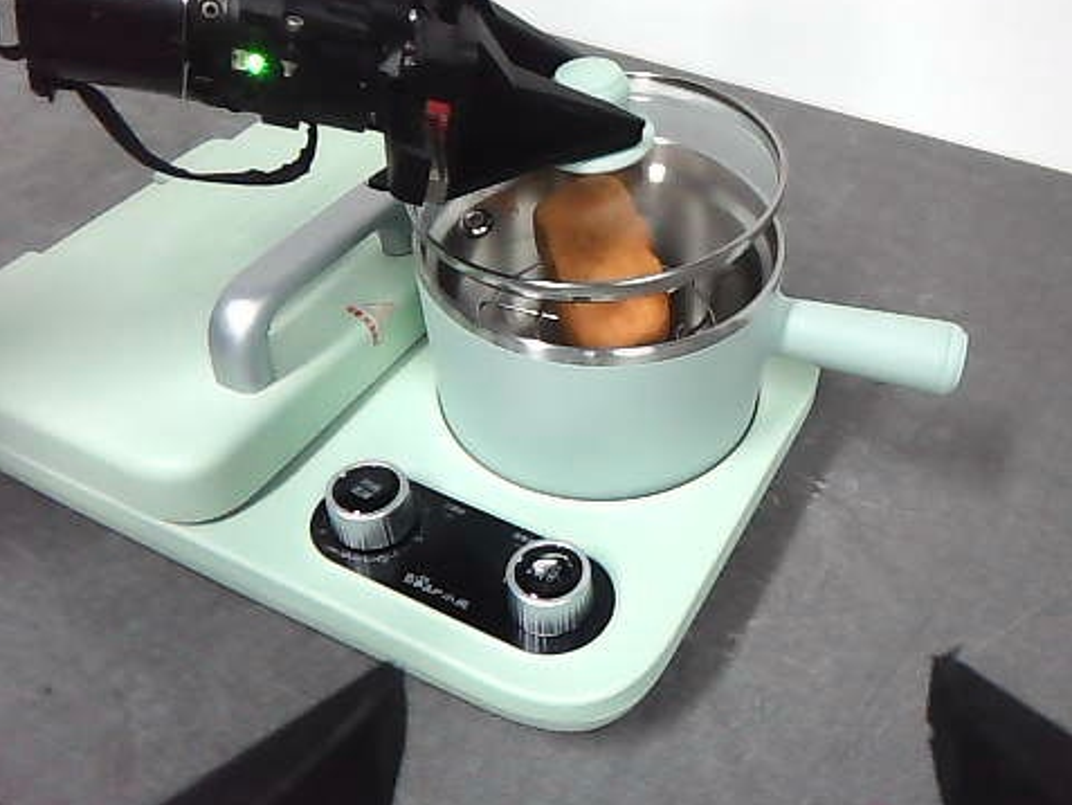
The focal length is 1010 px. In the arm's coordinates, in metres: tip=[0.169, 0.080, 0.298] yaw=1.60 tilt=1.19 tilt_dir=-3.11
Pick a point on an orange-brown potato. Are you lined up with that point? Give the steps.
Orange-brown potato: pixel (592, 234)
Spot straight below the gripper: below the picture
Gap right in the picture: about -0.031 m
Gap up in the picture: about 0.303 m
Picture right, in the arm's axes = (cos(yaw), sin(yaw)) = (cos(1.60), sin(1.60)) = (-0.029, 1.000)
Picture up, in the arm's axes = (-sin(yaw), cos(yaw)) = (-1.000, -0.029)
Move = gap right * picture right + gap up * picture up = -0.031 * (-0.029, 1.000) + 0.303 * (-1.000, -0.029) = (-0.302, -0.040) m
Goal = tip + move = (0.169, 0.080) + (-0.302, -0.040) = (-0.133, 0.040) m
Distance to move = sqrt((-0.302)^2 + (-0.040)^2) = 0.305 m
Lined up (within 0.02 m)? 0.305 >= 0.02, so no
